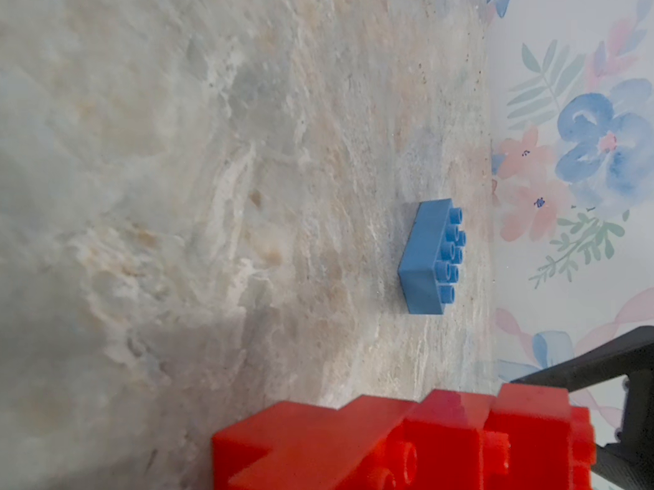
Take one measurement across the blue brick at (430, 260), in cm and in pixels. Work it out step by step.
Physical size ≈ 6.8 cm
Opposite edges: (420, 314), (443, 199)
Size in pixels = sqrt((443 - 420)^2 + (314 - 199)^2) = 117 px
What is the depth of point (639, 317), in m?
0.518
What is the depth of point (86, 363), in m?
0.077
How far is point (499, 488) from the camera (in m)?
0.110
